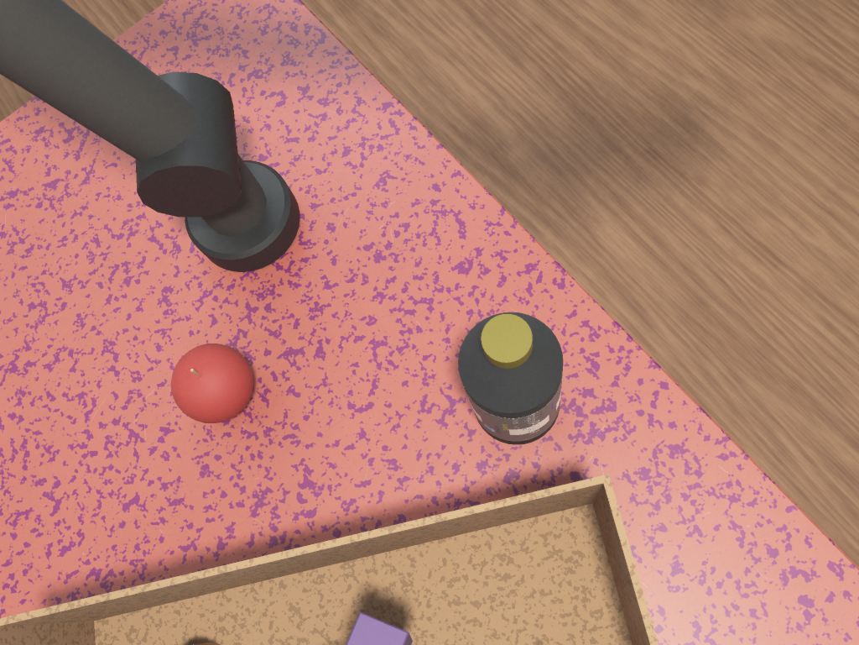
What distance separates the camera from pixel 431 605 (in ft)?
1.881

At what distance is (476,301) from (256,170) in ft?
0.727

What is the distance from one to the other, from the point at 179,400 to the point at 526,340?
11.51 inches

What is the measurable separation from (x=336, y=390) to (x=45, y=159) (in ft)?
1.248

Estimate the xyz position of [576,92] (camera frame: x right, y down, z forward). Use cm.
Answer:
(27.7, -43.2, 148.0)

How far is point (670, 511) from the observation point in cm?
57.4

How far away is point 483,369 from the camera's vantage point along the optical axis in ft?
1.592

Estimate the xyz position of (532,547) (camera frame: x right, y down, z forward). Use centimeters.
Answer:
(7.5, 16.5, 57.7)

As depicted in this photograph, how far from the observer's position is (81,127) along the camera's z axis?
0.762 metres

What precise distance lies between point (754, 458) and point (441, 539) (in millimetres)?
811

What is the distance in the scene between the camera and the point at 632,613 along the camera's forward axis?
0.496m

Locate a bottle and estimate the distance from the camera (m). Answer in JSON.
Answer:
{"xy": [512, 376], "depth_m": 0.478}

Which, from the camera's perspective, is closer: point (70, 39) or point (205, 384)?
point (70, 39)

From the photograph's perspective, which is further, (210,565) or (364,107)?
(364,107)

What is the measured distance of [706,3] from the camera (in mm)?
1503

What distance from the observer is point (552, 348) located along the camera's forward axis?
497 mm

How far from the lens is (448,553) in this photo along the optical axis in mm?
584

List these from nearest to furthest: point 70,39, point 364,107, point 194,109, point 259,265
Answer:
point 70,39
point 194,109
point 259,265
point 364,107
